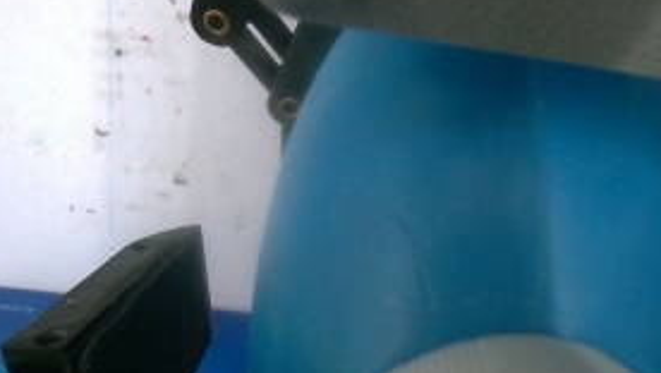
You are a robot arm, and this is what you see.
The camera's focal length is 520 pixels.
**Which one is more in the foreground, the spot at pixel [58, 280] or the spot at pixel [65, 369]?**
The spot at pixel [65, 369] is nearer the lens.

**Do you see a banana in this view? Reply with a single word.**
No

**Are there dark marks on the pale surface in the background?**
Yes, there are.

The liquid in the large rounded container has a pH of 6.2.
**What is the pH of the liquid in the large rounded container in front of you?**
The liquid's pH is 6.2.

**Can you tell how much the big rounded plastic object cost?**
No, I can't tell its price from the photo.

